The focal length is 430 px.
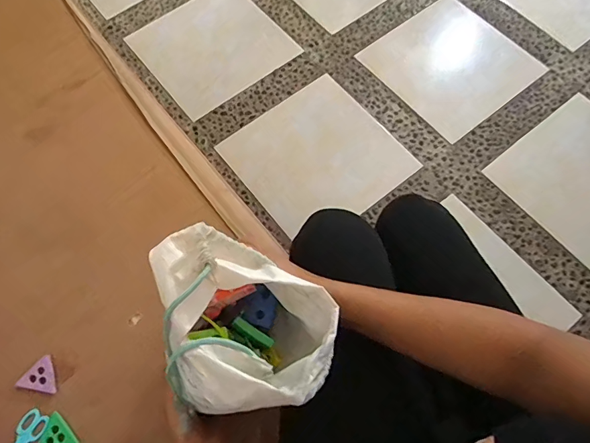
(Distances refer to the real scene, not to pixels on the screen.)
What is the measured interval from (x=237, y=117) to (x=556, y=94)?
915 millimetres

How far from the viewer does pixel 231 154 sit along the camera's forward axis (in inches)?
45.31

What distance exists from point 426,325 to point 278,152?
797 mm

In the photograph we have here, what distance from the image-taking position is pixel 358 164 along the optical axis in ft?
3.811

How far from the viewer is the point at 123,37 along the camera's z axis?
134.5 cm

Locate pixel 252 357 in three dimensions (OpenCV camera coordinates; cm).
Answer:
(-3.8, 12.1, 38.5)

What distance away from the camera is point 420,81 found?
126.4 centimetres

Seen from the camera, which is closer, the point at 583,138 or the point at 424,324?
the point at 424,324

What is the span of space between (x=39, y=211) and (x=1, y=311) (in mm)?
166

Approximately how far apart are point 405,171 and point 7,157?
0.897 metres

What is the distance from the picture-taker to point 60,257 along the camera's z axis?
67.0 centimetres

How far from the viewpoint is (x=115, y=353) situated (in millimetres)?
639

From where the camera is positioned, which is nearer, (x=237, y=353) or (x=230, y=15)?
(x=237, y=353)

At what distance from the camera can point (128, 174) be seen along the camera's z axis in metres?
0.739

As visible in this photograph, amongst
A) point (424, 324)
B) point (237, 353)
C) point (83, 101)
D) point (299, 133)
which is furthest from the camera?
point (299, 133)

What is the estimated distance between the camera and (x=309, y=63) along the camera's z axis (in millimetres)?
1300

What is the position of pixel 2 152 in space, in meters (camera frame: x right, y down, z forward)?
(-0.522, -0.124, 0.771)

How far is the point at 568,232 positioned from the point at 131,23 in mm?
1410

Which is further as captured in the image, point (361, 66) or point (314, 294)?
point (361, 66)

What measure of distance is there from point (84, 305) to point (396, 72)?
103.2 cm

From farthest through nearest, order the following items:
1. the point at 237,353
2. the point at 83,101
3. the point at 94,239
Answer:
the point at 83,101 > the point at 94,239 > the point at 237,353

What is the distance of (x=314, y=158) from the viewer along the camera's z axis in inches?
45.75

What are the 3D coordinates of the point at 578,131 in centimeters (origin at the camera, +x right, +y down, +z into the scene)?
(78.2, -24.7, 119.1)
